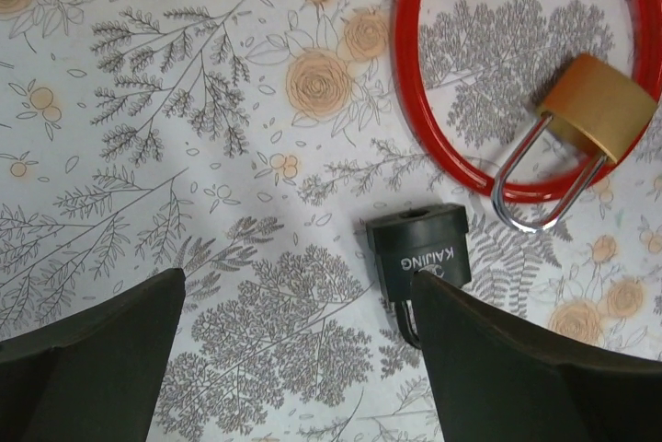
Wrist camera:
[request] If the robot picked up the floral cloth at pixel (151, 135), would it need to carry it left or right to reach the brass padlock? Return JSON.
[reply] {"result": "right"}
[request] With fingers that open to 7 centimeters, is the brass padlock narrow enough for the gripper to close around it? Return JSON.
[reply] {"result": true}
